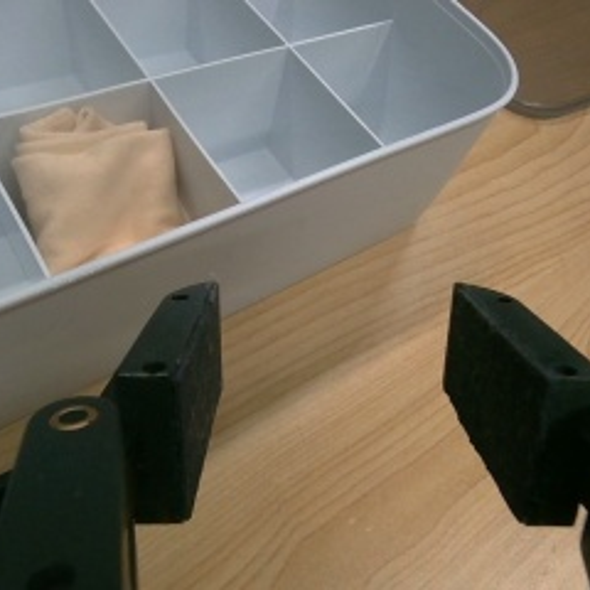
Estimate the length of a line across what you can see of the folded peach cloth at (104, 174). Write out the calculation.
Actual size ≈ 5.3 cm
Opposite edges: (25, 205), (174, 148)
Size in the image = √((174 - 25)² + (205 - 148)²) = 160 px
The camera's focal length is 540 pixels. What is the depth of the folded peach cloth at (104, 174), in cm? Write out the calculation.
Depth = focal length · actual size / size in the image = 540 · 5.3 / 160 = 17.9 cm
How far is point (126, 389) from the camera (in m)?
0.072
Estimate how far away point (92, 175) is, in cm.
17.1
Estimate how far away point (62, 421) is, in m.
0.068
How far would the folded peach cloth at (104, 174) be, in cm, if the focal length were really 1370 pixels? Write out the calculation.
Depth = focal length · actual size / size in the image = 1370 · 5.3 / 160 = 45.4 cm
